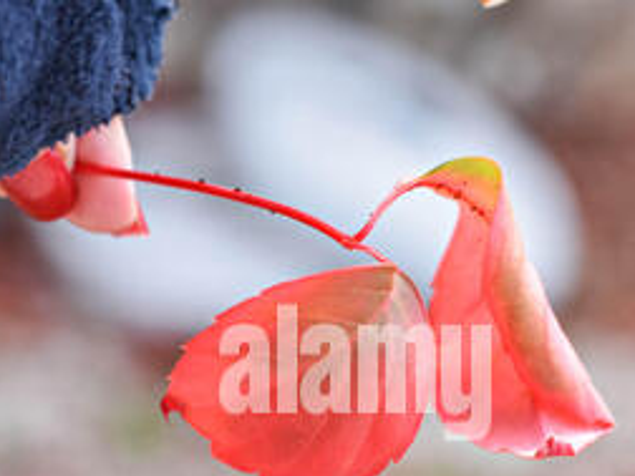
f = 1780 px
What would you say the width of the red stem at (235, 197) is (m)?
0.002m.

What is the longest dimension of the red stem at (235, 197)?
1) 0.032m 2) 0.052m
2) 0.052m

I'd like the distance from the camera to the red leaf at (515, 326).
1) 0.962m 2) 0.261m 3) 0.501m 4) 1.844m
2) 0.261m

